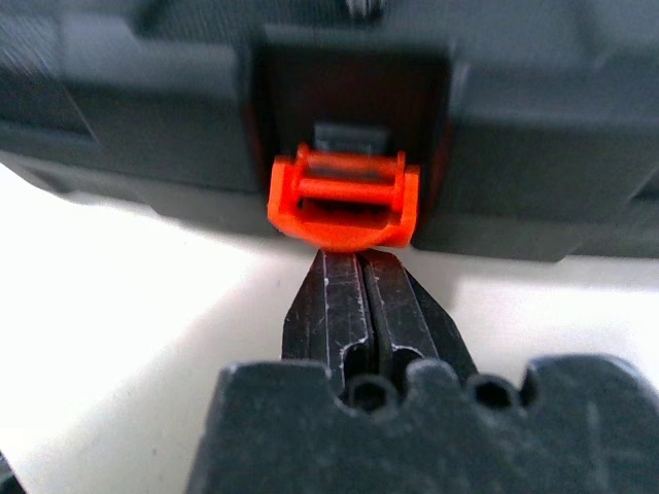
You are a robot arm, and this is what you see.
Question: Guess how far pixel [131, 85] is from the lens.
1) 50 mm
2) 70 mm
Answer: 2)

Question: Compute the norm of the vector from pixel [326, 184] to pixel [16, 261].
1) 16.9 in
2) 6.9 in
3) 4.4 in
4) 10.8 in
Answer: 3)

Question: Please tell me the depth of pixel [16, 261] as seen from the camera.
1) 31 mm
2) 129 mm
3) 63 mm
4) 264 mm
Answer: 2)

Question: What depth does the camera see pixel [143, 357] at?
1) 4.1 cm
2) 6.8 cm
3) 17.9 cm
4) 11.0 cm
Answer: 4)

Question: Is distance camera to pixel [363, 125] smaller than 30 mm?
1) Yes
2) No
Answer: 2)

